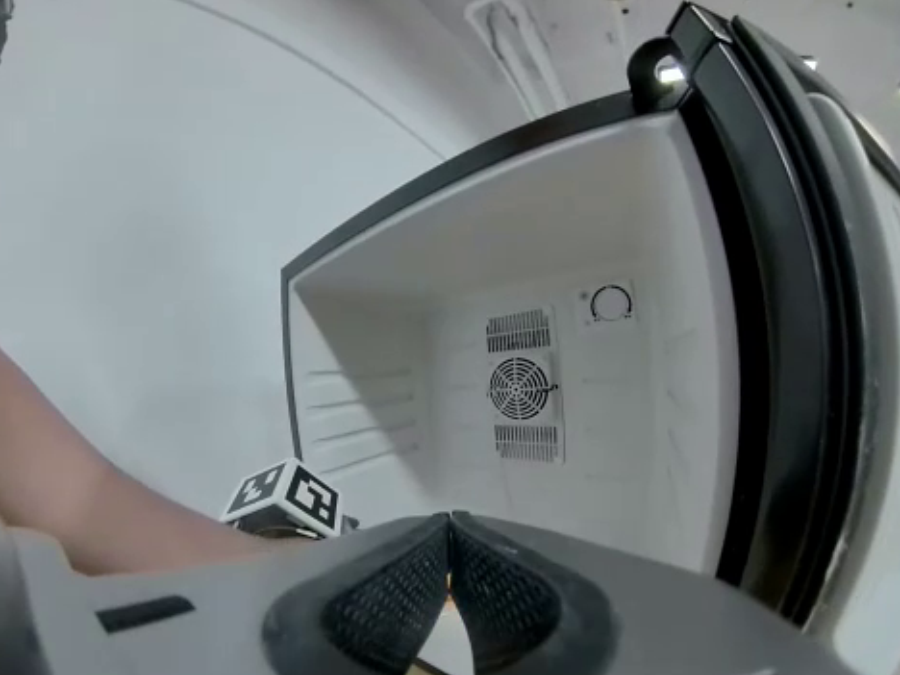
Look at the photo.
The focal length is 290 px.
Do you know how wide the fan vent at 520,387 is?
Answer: 0.079 m
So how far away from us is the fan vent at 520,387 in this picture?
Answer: 0.353 m
